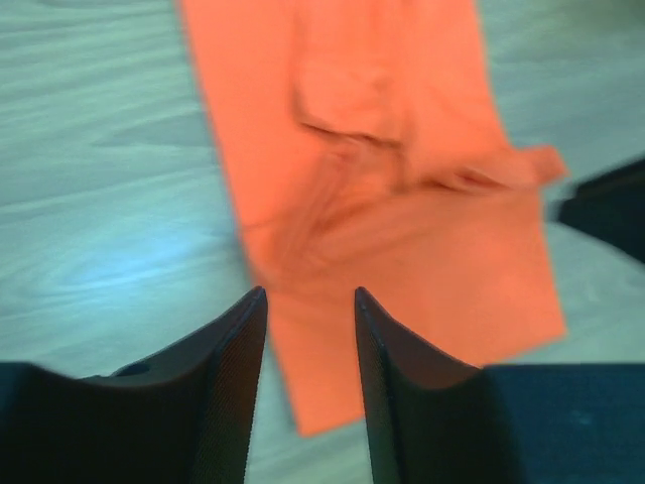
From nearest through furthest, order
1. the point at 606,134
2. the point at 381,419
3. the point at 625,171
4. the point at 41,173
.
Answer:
the point at 381,419, the point at 625,171, the point at 41,173, the point at 606,134

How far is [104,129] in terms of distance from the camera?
249 mm

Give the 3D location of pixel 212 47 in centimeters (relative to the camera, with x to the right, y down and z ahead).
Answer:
(-7.6, -13.4, 26.4)

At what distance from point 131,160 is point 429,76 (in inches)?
8.73

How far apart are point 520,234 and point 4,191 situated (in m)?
0.357

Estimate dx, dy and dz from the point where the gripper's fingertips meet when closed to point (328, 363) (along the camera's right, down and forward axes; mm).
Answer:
(8, 62, 123)

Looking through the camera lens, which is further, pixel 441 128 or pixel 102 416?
pixel 441 128

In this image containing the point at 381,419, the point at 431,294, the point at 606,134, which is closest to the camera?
the point at 381,419

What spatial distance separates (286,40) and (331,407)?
0.258 m

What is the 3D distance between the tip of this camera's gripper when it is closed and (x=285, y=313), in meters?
0.121

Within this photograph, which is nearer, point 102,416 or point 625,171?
point 102,416

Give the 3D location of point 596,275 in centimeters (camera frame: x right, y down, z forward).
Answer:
(23.0, 2.5, 33.2)

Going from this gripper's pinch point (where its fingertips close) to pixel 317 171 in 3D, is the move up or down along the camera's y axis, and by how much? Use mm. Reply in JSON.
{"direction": "up", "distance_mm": 70}

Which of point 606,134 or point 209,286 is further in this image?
point 606,134

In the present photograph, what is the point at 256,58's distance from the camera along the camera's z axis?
10.67 inches

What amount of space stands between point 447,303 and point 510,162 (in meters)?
0.111

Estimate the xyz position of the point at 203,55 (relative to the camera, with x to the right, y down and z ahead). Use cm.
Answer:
(-8.2, -12.8, 26.3)

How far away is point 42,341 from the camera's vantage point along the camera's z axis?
0.787 feet

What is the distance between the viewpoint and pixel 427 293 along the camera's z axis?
291mm

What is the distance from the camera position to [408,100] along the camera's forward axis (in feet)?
0.955

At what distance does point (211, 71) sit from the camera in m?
0.264

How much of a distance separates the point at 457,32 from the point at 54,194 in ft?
1.013

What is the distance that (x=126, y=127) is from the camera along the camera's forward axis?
252mm

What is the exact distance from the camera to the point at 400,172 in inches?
11.39

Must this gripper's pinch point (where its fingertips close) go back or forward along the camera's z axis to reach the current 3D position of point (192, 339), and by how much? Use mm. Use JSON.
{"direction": "back", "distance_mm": 55}

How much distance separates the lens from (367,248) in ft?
0.907

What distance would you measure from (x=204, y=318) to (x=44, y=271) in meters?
0.100
